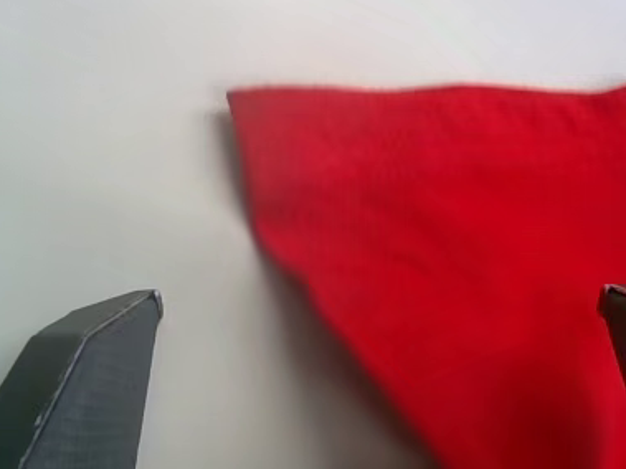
Measured from the camera, the point at (170, 60) is 116 mm away.
Going straight from the point at (468, 380) to the point at (281, 395) covers 30 mm.
By my estimate, the point at (159, 103) is 112 mm from the camera.
